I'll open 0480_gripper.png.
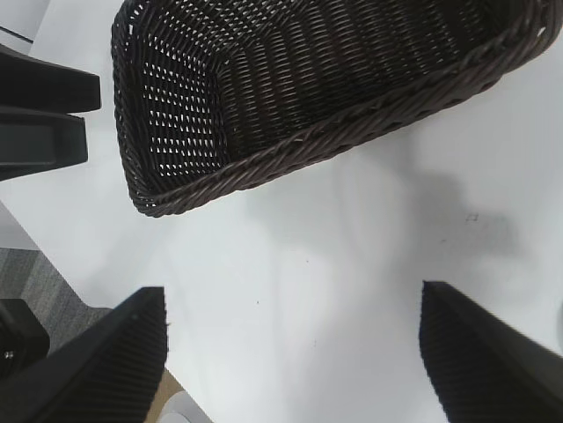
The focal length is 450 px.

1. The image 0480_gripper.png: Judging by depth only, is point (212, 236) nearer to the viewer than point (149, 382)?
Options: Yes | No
No
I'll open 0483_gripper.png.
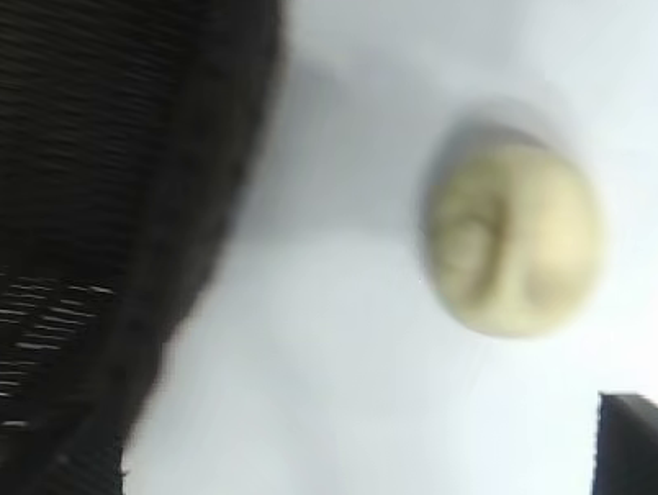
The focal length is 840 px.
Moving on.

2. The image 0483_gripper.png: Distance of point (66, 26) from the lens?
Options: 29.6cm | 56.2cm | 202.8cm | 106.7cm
29.6cm
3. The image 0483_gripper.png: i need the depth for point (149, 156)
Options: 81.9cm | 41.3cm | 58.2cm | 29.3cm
29.3cm
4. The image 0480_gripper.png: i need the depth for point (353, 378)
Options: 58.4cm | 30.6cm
30.6cm
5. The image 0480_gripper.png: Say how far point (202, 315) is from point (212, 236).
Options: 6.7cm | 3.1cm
6.7cm
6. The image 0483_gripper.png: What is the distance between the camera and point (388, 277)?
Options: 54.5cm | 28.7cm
28.7cm
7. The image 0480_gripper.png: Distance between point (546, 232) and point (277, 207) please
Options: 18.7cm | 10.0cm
18.7cm
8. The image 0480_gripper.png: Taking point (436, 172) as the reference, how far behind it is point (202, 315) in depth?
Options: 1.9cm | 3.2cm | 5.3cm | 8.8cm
8.8cm
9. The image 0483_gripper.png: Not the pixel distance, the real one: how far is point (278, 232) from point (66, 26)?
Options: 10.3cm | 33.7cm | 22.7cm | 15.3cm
10.3cm
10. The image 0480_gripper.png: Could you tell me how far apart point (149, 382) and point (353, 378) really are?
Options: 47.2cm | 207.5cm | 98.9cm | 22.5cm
22.5cm
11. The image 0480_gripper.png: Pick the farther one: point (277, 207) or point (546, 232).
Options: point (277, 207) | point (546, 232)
point (277, 207)
